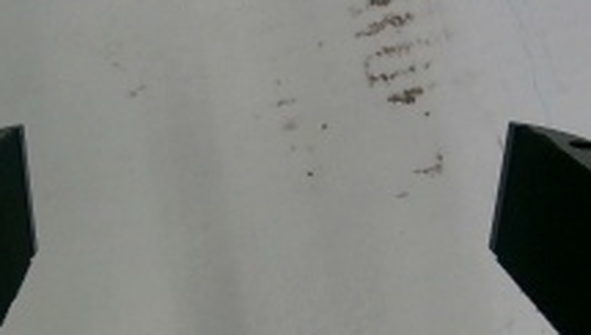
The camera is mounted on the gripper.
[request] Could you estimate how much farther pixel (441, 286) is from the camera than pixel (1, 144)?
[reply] About 18.4 cm
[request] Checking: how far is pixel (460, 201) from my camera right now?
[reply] About 27.7 cm
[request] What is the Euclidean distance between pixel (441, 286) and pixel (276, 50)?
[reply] About 12.3 cm
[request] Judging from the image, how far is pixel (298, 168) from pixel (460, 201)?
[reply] About 7.3 cm
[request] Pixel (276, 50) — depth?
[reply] About 26.4 cm
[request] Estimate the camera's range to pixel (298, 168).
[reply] About 26.2 cm
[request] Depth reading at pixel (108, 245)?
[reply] About 24.1 cm
